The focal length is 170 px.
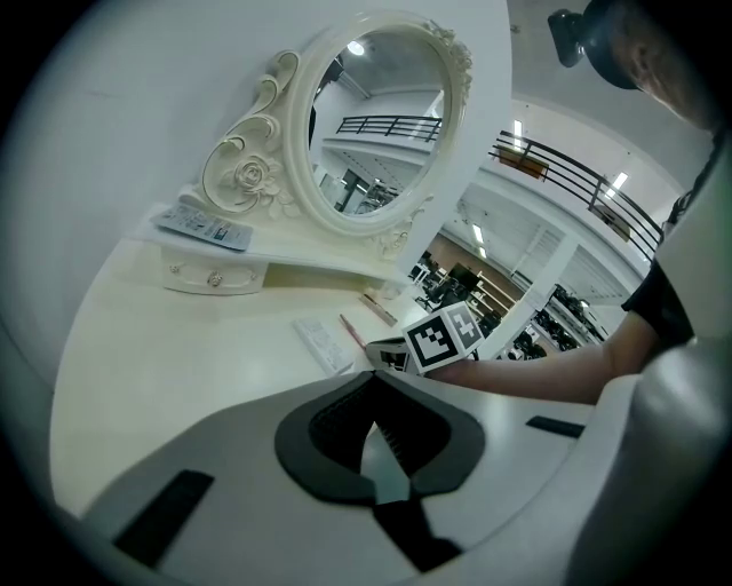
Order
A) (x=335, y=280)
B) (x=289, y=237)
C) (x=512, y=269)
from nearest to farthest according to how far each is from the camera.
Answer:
(x=289, y=237)
(x=335, y=280)
(x=512, y=269)

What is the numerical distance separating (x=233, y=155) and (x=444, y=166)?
0.640 meters

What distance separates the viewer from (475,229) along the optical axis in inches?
147.16

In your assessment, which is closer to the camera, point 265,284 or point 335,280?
point 265,284

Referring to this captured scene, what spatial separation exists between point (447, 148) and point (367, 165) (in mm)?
4385

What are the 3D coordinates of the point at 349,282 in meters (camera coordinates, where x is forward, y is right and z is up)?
(0.589, -0.062, 0.029)

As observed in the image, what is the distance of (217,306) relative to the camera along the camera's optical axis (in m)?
0.224

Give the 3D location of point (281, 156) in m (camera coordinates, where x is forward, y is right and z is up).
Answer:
(0.261, -0.163, 0.256)

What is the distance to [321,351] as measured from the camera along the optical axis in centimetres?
26.4

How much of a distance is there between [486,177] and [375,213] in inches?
111.63

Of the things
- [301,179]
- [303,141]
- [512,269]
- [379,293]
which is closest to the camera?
[303,141]

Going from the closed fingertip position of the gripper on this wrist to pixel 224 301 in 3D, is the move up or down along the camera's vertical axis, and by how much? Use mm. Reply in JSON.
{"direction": "up", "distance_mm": 35}

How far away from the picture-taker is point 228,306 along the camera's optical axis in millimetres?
237

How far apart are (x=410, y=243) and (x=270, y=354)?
26.67 inches

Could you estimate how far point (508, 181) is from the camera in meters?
1.896

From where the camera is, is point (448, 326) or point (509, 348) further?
point (509, 348)

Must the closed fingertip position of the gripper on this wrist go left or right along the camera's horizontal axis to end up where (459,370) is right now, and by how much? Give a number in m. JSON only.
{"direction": "right", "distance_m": 0.117}

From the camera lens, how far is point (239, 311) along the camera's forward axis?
0.244m

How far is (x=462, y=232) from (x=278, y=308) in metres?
4.779

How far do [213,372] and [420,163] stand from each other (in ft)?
13.047

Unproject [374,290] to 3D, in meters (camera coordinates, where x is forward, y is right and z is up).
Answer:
(0.556, 0.022, 0.001)

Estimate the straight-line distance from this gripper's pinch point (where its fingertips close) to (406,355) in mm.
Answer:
141

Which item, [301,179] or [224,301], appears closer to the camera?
[224,301]

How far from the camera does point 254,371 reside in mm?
187

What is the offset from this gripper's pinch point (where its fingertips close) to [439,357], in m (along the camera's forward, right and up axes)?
(0.086, 0.081, -0.029)

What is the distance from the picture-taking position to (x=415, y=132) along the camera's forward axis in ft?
10.108

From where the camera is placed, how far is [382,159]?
3616 mm
